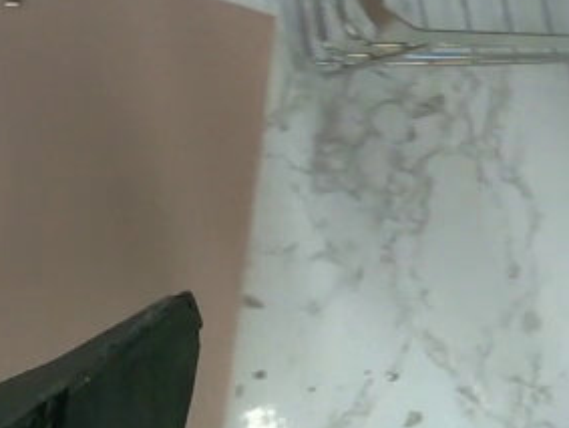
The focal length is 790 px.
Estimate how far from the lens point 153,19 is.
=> 356 millimetres
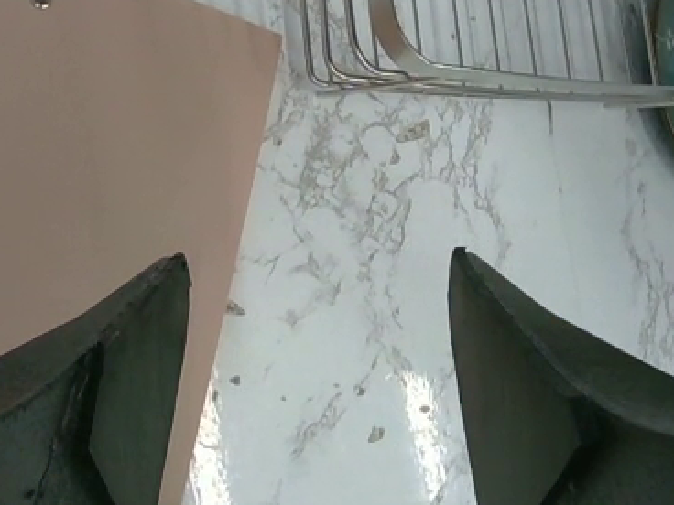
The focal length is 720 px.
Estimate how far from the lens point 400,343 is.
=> 399 millimetres
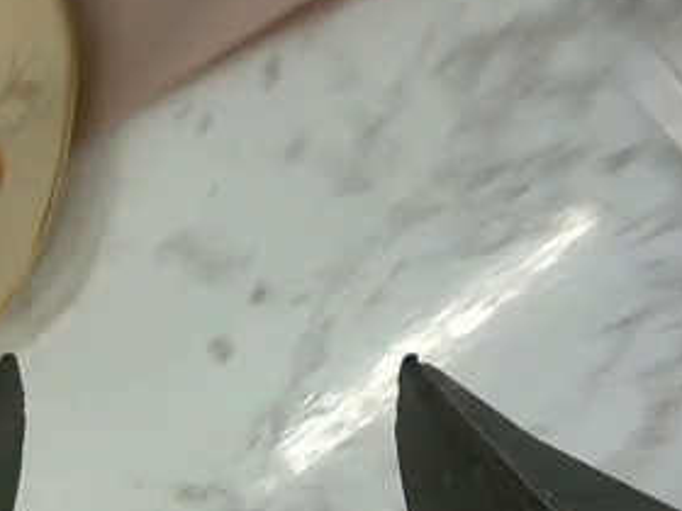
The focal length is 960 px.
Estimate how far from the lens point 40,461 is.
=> 381 millimetres
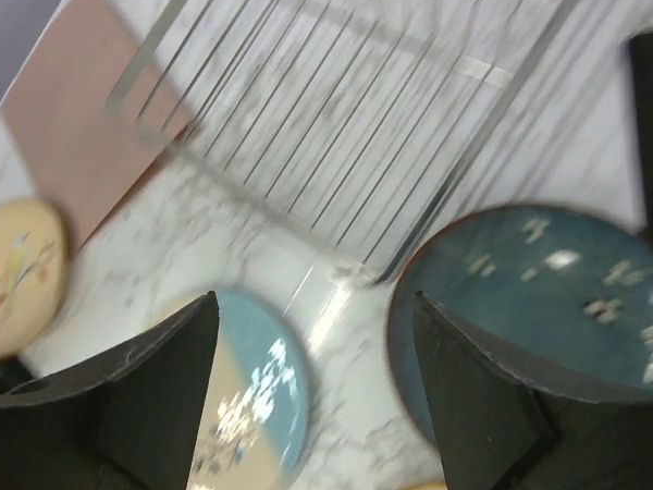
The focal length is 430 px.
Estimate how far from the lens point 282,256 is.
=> 417 millimetres
